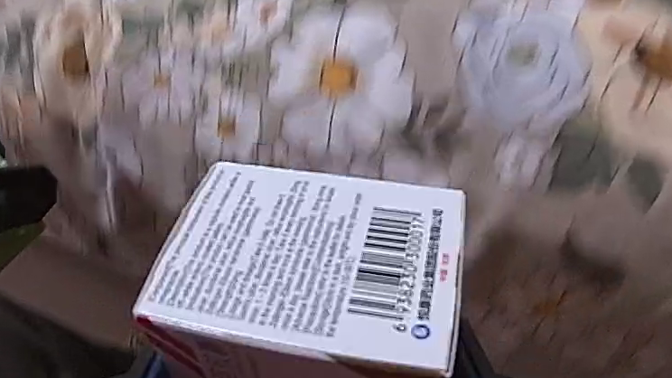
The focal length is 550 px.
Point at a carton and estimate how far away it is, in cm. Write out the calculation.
Position in the image: (310, 308)
Opposite edges: (145, 279), (458, 334)
Size in the image = sqrt((458 - 145)^2 + (334 - 279)^2) = 318 px
True size: about 5.2 cm
Distance = focal length * true size / size in the image = 550 * 5.2 / 318 = 9.0 cm
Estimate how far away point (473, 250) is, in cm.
24.5
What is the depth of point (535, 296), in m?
0.25
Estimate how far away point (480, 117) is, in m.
0.23
